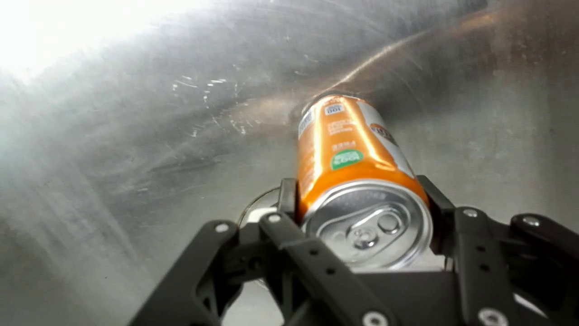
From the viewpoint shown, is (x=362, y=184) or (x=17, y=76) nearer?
(x=362, y=184)

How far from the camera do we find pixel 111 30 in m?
0.20

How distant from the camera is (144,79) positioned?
0.706 feet

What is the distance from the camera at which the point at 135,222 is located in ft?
0.87

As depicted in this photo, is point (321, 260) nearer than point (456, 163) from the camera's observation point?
Yes

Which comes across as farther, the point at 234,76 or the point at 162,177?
the point at 162,177

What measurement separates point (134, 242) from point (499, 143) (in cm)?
28.6

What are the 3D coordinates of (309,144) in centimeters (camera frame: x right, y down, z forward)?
(0.9, -0.8, 17.2)

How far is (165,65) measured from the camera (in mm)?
211

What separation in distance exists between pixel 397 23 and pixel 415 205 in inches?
4.65

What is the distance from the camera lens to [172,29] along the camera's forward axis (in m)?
0.20

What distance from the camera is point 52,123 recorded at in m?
0.23

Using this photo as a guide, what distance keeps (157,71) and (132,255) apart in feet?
0.52

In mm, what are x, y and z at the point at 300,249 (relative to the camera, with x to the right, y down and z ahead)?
(2, 26, 94)

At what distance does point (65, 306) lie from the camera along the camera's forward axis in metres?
0.26

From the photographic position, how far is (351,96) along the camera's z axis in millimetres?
211

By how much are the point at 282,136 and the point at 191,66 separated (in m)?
0.07
